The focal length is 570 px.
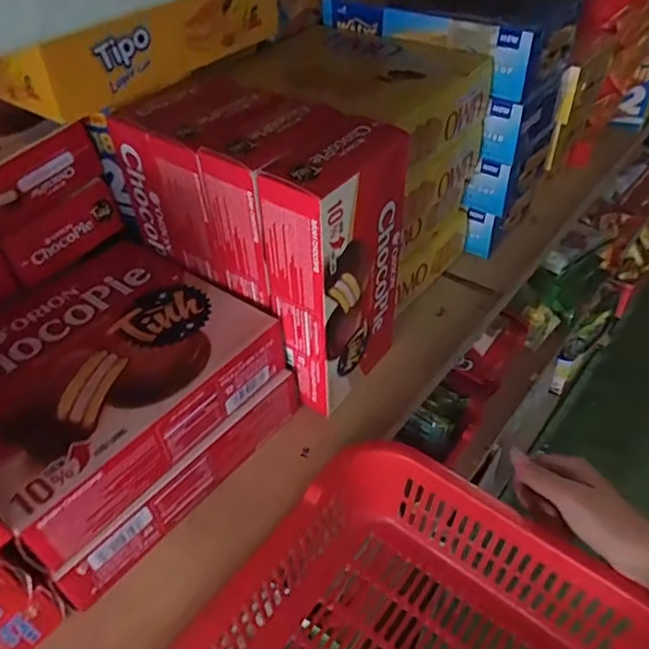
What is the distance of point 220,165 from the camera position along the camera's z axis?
424 mm

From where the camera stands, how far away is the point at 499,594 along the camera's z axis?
1.630ft

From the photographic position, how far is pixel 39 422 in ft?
1.369

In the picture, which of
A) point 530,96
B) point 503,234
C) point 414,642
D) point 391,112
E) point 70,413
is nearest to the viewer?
point 70,413

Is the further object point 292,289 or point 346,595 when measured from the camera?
point 346,595

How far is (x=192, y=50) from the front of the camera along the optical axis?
520 mm

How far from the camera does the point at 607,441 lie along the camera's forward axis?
198.4 cm

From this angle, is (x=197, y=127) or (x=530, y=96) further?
(x=530, y=96)

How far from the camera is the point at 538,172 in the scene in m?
0.726

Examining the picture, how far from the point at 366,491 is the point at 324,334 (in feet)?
0.517

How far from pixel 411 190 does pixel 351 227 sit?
0.129 meters

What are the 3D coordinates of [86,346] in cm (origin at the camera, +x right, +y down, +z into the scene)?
(-19.9, 1.8, 47.7)

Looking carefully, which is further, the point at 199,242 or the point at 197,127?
the point at 199,242

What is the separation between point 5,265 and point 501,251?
0.646 m

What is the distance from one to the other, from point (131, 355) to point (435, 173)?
1.067ft

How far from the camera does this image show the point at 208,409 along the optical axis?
1.472ft

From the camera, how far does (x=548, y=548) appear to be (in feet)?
1.426

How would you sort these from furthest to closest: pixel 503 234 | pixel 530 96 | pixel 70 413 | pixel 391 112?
pixel 503 234 → pixel 530 96 → pixel 391 112 → pixel 70 413

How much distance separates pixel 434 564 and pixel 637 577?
17.1 cm

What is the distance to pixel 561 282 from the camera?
117.6 cm

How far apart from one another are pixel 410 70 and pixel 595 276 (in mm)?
909

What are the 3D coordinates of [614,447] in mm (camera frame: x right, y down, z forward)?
(1023, 434, 2014)

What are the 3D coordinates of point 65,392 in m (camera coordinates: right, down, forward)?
(-0.199, 0.052, 0.438)
